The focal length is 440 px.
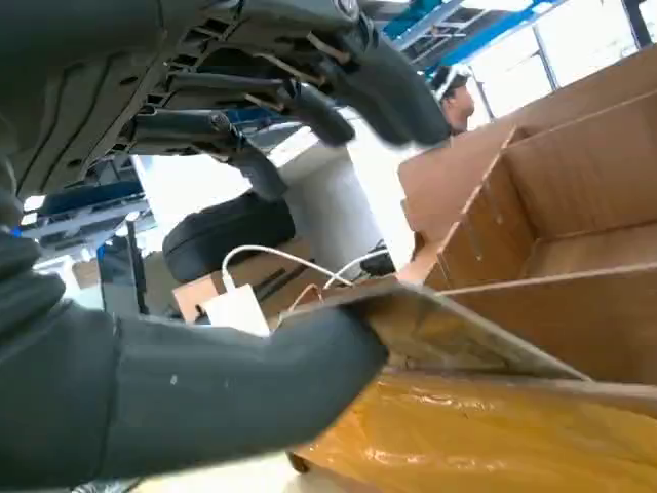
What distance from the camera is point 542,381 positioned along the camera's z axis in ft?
0.312

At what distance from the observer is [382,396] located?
5.55 inches

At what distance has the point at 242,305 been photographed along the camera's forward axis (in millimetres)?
471

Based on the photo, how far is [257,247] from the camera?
814 mm

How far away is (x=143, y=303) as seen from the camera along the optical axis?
4.414ft

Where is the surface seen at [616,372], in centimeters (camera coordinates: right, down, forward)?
(7.7, 3.4, 11.4)

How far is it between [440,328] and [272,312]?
26.72 inches

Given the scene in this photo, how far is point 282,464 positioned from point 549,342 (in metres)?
0.184

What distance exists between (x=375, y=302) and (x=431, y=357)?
0.106 ft

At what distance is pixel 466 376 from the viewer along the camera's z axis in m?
0.111

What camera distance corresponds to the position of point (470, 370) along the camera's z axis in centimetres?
11.2

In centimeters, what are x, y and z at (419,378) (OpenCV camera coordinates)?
(2.6, 3.7, 12.4)

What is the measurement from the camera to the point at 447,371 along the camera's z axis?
117mm

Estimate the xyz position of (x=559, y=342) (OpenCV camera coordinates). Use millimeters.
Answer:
(66, 27, 122)

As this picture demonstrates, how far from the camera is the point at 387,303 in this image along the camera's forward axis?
0.090 metres
